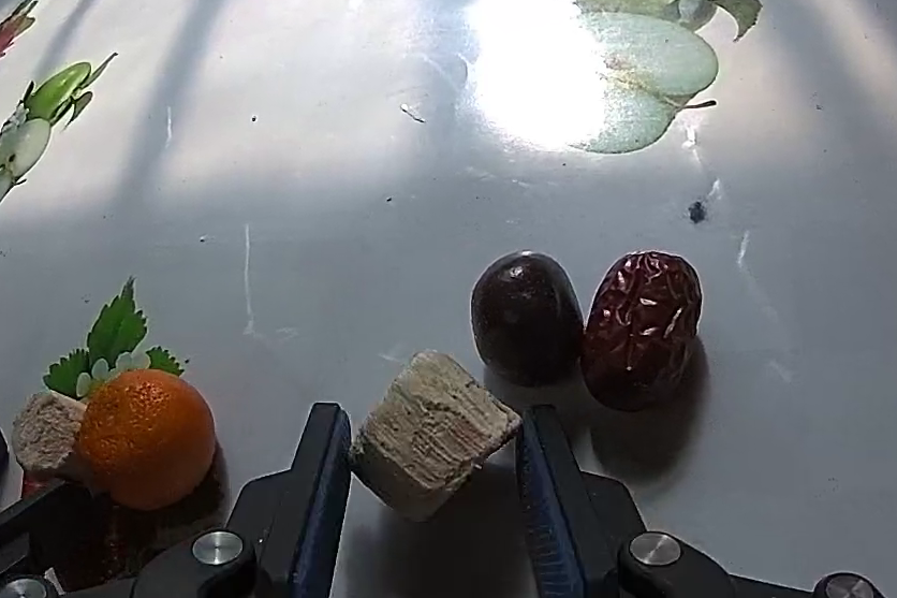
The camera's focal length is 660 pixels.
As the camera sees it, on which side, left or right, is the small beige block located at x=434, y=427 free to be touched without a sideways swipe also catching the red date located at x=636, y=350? Left
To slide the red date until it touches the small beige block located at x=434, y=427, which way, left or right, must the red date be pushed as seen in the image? Left
